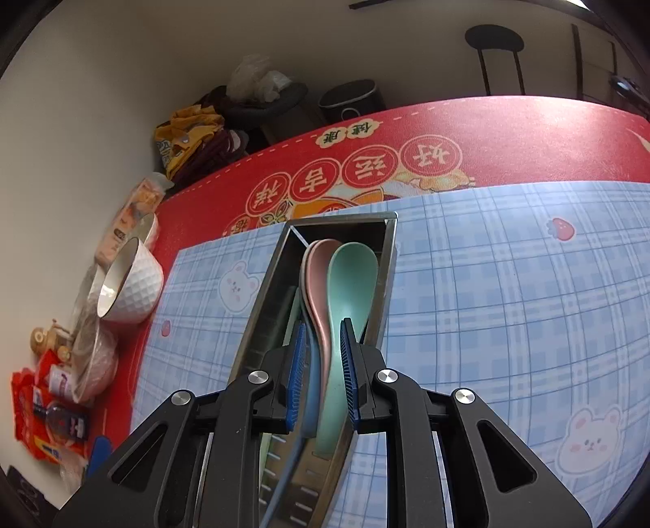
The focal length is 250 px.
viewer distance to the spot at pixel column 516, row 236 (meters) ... 0.154
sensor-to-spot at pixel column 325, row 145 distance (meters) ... 0.334
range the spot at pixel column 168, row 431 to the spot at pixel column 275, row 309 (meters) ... 0.145
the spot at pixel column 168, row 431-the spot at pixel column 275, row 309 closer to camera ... spot at pixel column 168, row 431
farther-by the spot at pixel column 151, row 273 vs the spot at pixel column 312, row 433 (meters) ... 0.178
